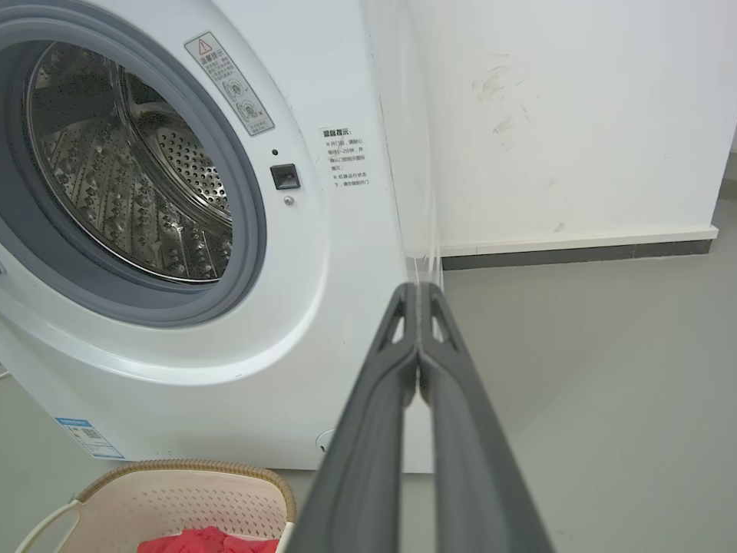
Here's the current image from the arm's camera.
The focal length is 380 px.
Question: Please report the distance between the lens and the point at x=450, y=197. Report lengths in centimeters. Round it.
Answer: 94 centimeters

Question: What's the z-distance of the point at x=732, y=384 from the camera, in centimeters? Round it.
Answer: 56 centimeters

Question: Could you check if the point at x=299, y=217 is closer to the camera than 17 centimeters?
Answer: No

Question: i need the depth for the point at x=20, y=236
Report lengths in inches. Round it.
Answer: 18 inches

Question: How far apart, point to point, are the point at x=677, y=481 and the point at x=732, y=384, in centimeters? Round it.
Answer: 23 centimeters

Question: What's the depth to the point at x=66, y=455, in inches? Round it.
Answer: 30 inches

